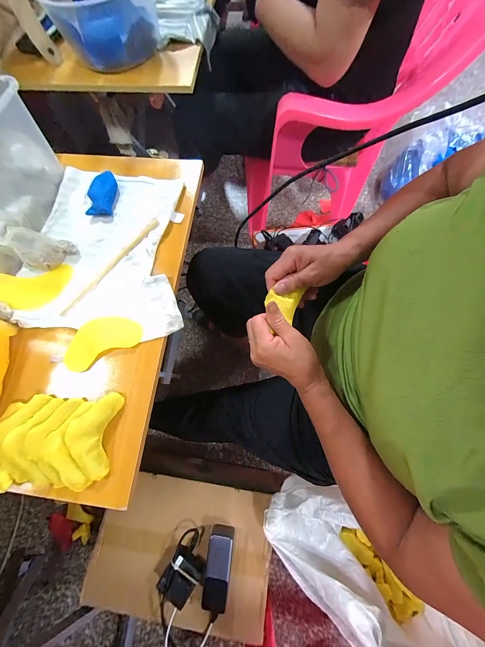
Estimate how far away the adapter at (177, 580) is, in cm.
52.5
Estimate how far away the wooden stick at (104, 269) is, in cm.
40.4
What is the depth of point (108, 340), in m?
0.365
